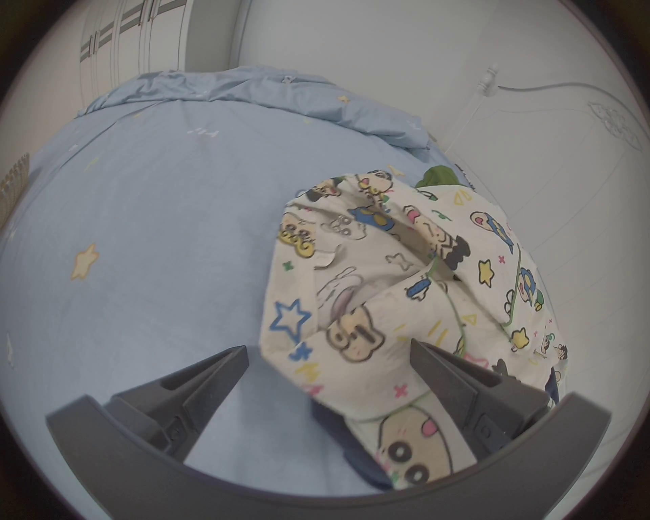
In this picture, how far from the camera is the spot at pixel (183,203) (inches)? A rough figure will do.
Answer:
From the viewpoint of this photo, the spot at pixel (183,203) is 5 inches away.
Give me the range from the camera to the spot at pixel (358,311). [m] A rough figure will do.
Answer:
The z-distance from the camera to the spot at pixel (358,311) is 0.10 meters.
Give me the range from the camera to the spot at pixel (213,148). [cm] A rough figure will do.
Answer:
The spot at pixel (213,148) appears at a camera distance of 18 centimeters.
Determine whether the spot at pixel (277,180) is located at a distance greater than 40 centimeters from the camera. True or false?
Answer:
false
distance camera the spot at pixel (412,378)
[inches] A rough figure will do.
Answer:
The spot at pixel (412,378) sits 3 inches from the camera.
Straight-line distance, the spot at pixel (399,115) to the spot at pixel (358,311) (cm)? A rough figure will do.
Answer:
The segment joining the spot at pixel (399,115) and the spot at pixel (358,311) has a length of 59 centimeters.
